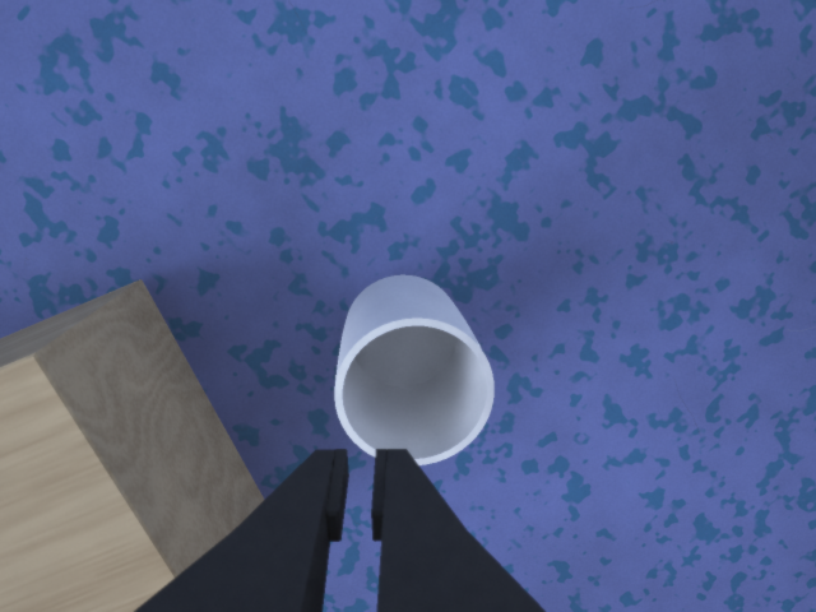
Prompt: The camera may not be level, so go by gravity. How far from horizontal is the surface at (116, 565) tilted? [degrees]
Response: 0

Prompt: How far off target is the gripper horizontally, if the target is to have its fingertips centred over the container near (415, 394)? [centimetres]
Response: 1.2

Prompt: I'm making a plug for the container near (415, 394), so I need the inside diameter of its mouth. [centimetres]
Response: 3.4

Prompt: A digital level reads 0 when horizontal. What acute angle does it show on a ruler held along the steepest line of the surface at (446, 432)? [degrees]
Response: 90

